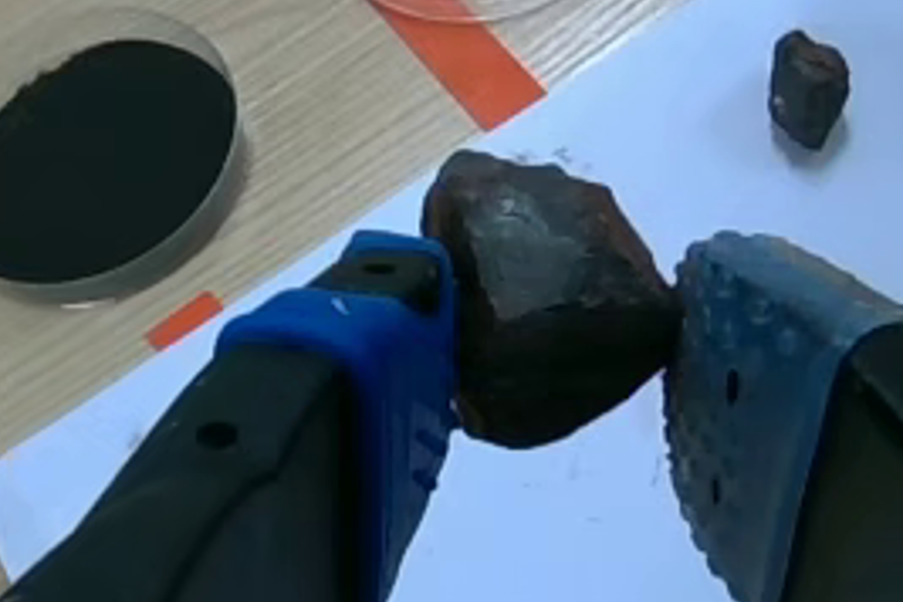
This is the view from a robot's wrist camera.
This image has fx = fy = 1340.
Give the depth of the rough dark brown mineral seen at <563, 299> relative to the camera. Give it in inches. The depth of the rough dark brown mineral seen at <563, 299> is 5.4 in.
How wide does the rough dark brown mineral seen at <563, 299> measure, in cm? The rough dark brown mineral seen at <563, 299> has a width of 2.1 cm.
